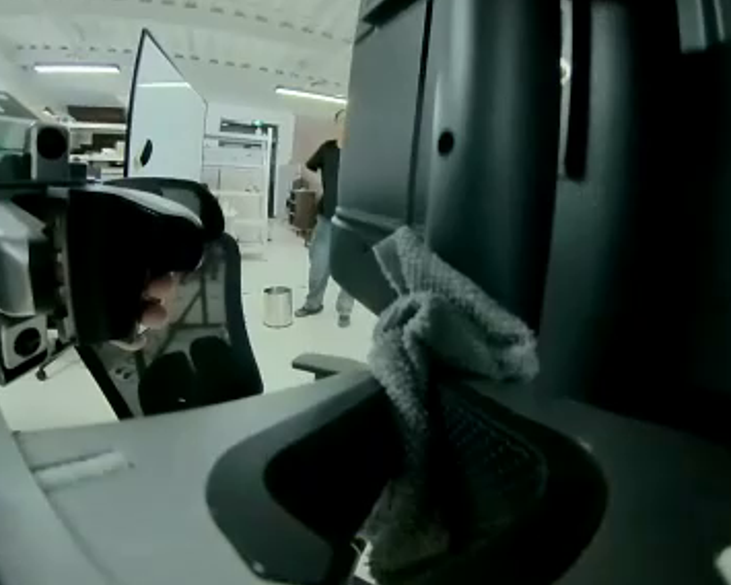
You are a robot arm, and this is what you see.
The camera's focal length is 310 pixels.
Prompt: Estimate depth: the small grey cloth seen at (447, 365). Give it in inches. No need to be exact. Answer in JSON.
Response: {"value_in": 4}

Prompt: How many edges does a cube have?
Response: Twelve edges

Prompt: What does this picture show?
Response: It shows a knotted grey cloth draped into a dark opening in the foreground, with a person standing in a bright workspace behind it.

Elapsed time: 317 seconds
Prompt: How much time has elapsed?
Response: 317 seconds have elapsed.

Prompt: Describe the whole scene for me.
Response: A knotted grey cloth hangs over the edge of a dark, hollow opening in a pale surface, next to large dark panels. Behind it is a bright room with shelves, ceiling lights and a metal bin on a pale floor. A person in a dark top and jeans stands in the background.

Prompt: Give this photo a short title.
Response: Knotted grey cloth in a workspace

